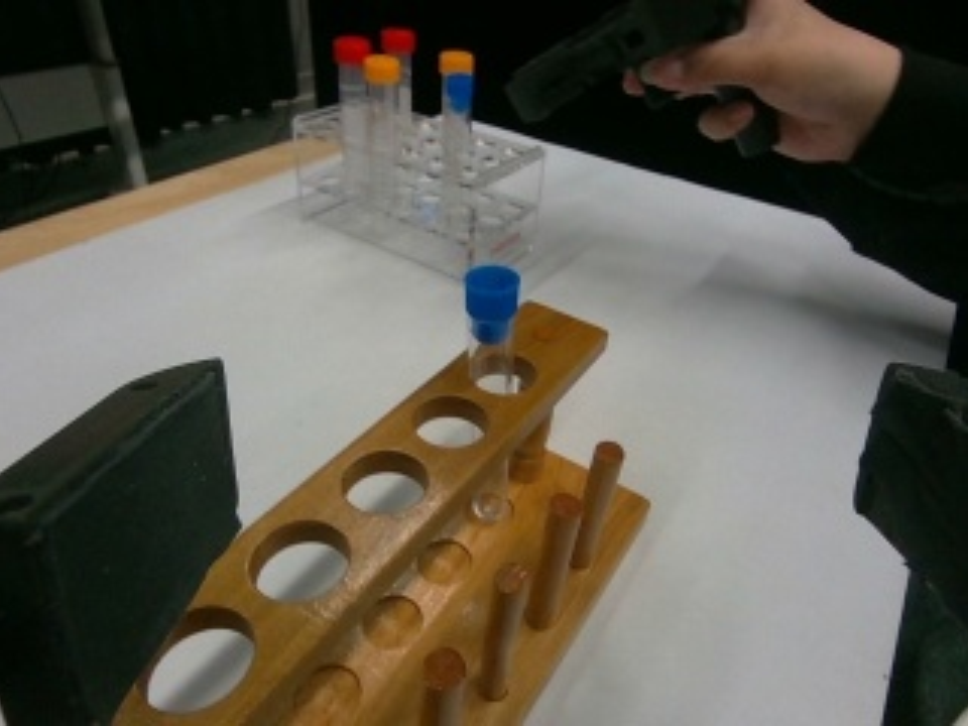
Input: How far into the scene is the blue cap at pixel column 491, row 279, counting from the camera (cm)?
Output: around 19.1 cm
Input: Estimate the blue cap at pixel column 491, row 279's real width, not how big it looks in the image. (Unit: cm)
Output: around 1.4 cm
